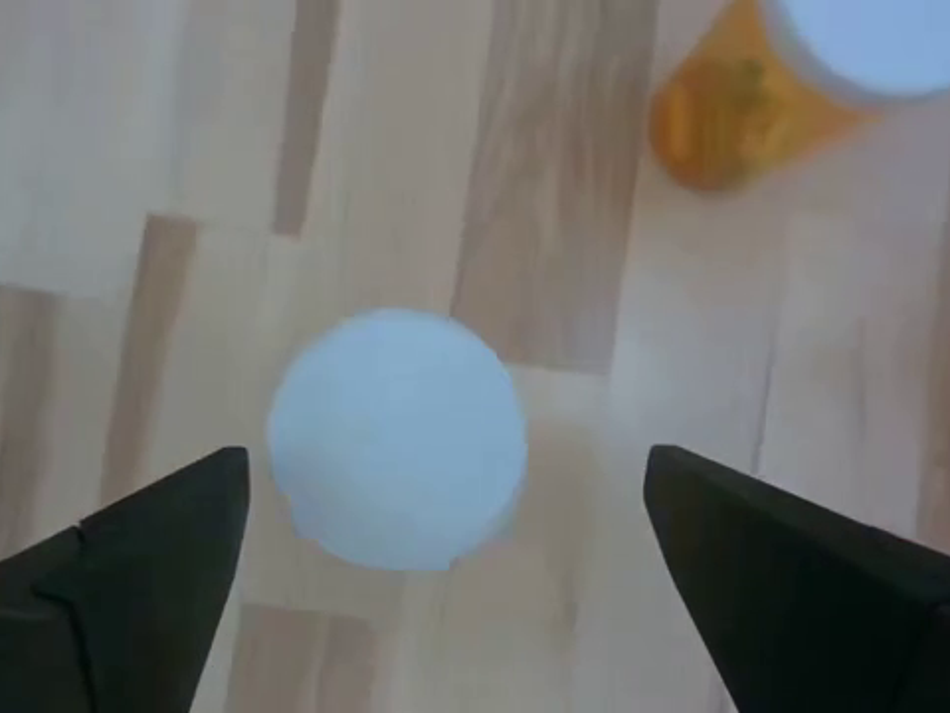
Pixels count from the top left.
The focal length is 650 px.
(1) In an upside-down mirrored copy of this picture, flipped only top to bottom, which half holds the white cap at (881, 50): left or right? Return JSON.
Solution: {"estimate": "right"}
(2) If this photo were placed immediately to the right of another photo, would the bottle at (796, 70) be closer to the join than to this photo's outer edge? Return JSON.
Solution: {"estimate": "no"}
